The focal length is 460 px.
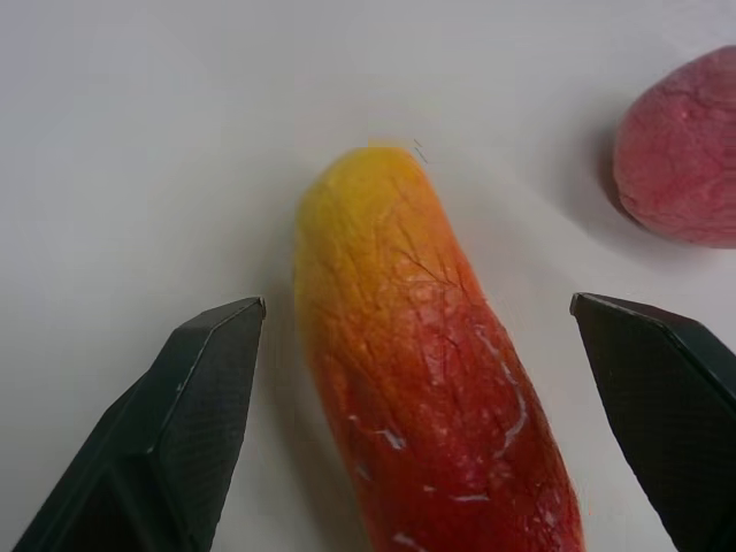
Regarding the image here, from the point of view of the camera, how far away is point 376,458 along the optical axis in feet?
0.268

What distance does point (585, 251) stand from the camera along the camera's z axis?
5.39 inches

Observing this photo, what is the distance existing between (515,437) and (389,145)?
9.4cm

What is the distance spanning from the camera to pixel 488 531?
0.245ft

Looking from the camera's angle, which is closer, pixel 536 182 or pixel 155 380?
pixel 155 380

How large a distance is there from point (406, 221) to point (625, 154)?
8.9cm

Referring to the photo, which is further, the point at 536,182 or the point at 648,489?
the point at 536,182

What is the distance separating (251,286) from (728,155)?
12.6 centimetres

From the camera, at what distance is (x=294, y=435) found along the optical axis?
0.338 ft

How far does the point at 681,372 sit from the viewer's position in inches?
2.67

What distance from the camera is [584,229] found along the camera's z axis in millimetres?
139

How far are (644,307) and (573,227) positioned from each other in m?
0.062

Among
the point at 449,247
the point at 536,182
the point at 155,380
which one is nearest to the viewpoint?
the point at 155,380

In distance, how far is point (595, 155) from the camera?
0.149 meters

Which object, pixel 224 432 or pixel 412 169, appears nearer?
pixel 224 432

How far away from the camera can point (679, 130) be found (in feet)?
0.399

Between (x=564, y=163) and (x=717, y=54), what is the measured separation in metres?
0.046

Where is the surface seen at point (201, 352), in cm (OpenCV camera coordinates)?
(-2.5, 1.1, 6.9)

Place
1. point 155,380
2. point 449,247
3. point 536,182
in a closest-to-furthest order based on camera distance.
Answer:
point 155,380 → point 449,247 → point 536,182

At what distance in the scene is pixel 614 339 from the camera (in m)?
0.084

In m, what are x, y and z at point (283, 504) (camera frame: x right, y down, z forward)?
(-0.018, 0.049, 0.098)

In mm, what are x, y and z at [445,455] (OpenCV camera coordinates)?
(13, 30, 77)

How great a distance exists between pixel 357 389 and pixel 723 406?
55 millimetres
